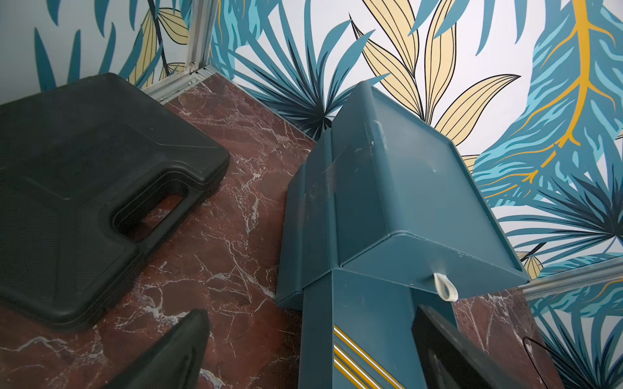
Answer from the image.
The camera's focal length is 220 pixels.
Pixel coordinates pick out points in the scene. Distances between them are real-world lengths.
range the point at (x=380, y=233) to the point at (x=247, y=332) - 8 inches.
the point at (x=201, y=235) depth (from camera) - 12 inches.
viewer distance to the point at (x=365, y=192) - 8 inches.
